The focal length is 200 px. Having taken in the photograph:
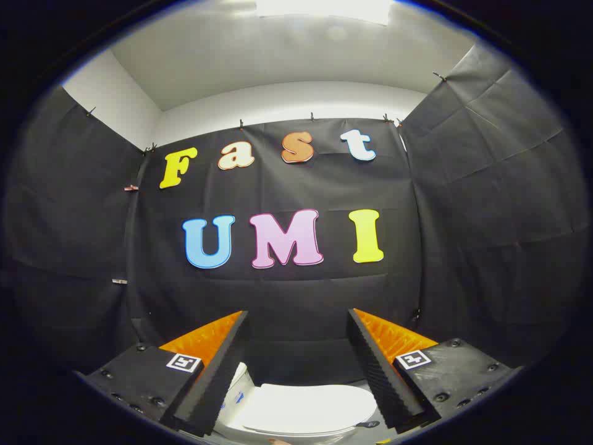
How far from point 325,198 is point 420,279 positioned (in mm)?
736

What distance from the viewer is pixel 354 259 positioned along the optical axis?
95.0cm

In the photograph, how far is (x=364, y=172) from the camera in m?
1.12

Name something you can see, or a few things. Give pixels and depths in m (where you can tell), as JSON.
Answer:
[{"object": "small square marker tag", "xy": [184, 363]}, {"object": "booth wall", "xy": [281, 296], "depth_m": 0.900}]

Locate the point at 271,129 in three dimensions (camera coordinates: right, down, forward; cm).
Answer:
(-17.8, -75.9, 129.1)

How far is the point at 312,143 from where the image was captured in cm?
122.4

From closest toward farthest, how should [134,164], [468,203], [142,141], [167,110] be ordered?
[468,203], [134,164], [142,141], [167,110]

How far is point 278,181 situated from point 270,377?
4.113 ft

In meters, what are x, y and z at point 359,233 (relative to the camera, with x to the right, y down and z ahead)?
(0.322, 0.061, 0.995)

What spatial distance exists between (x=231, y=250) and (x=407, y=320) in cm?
103.8

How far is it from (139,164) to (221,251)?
3.911 ft

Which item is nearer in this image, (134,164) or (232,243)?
(232,243)

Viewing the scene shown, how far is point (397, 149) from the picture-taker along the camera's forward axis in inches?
45.68

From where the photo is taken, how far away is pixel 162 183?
1.15 m

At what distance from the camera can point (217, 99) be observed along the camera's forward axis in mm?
1984

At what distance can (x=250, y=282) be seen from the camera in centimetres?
92.5

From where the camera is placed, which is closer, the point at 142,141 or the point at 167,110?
the point at 142,141

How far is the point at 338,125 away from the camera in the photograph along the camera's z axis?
127.9 centimetres
